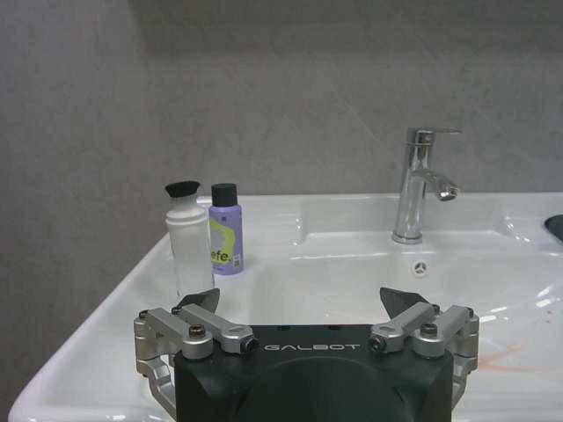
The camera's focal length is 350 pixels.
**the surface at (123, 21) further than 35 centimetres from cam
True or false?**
true

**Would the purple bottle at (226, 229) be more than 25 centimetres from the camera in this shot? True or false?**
true

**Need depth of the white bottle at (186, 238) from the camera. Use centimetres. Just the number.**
33.1

